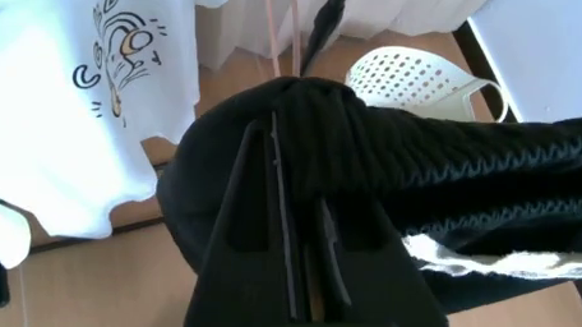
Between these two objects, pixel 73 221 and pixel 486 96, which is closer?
pixel 73 221

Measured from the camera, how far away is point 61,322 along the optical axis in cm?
109.5

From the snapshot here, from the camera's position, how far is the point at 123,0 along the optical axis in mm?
493

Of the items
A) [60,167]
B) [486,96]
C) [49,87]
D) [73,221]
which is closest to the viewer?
[49,87]

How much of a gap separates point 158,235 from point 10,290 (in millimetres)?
411

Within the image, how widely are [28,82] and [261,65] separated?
3.735 feet

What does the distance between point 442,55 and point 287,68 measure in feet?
2.07

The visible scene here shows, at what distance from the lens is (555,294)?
1479 millimetres

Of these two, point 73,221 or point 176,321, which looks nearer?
point 73,221

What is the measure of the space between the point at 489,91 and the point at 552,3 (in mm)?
376

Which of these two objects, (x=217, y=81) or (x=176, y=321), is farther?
(x=217, y=81)

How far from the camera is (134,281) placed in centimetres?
116.9

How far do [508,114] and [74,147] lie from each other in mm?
1515

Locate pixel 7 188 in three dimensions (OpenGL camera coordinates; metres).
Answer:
(-0.294, -0.026, -0.412)

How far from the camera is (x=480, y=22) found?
1.59m

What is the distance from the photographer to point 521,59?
1473mm

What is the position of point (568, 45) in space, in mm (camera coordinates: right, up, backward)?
(832, 358, -1311)

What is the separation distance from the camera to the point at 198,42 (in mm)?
1270

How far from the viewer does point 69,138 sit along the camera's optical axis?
50.5 cm

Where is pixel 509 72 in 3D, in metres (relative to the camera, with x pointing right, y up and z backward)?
(0.769, 0.326, -1.530)

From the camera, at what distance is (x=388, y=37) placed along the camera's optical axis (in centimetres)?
161.1

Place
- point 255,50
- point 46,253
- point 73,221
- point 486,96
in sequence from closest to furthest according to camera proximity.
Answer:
point 73,221 < point 46,253 < point 255,50 < point 486,96

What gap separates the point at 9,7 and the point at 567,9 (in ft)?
4.81
